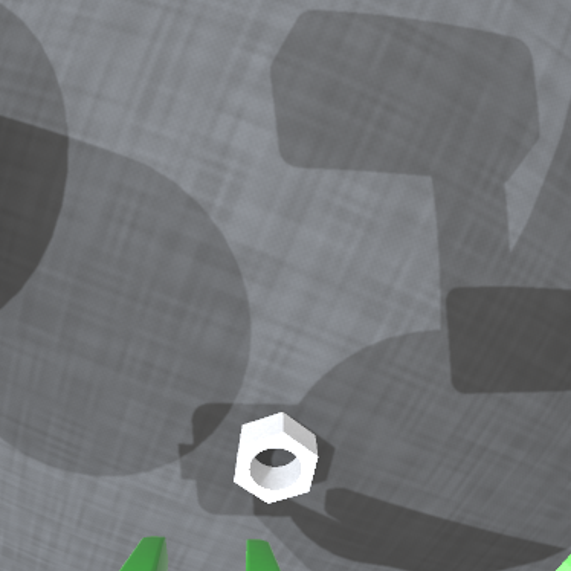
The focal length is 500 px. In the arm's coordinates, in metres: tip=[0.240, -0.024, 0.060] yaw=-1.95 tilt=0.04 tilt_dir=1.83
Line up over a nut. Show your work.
Nut: pixel (283, 475)
Spot straight below the gripper: (222, 454)
Gap right in the picture ≈ 0.016 m
Gap up in the picture ≈ -0.003 m
Picture right, in the arm's axes = (cos(yaw), sin(yaw)) = (cos(-1.95), sin(-1.95)) = (-0.370, -0.929)
Picture up, in the arm's axes = (-sin(yaw), cos(yaw)) = (0.929, -0.370)
Move = gap right · picture right + gap up · picture up = 0.016 · (-0.370, -0.929) + (-0.003) · (0.929, -0.370) = (-0.009, -0.014) m
Target = tip + move = (0.240, -0.024) + (-0.009, -0.014) = (0.231, -0.038) m
Distance to move = √((-0.009)² + (-0.014)²) = 0.017 m
Lined up already (within 0.02 m)? 0.017 < 0.02, so yes
